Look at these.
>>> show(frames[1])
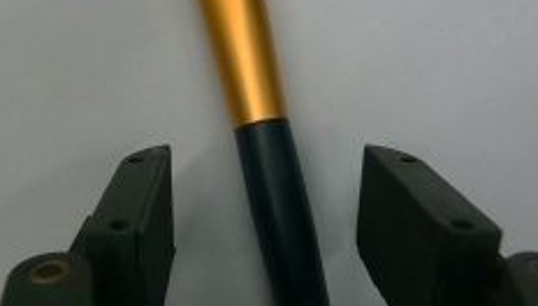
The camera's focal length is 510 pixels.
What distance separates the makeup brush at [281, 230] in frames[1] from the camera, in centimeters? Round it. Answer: 11
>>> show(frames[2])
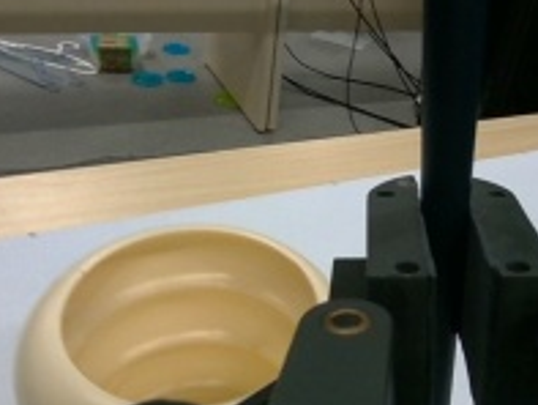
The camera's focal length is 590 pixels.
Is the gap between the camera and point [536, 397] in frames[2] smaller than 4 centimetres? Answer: No.
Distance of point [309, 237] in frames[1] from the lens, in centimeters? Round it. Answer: 11
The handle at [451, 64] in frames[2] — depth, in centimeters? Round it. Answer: 8
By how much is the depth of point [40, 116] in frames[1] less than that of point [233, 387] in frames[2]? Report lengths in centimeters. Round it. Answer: 12
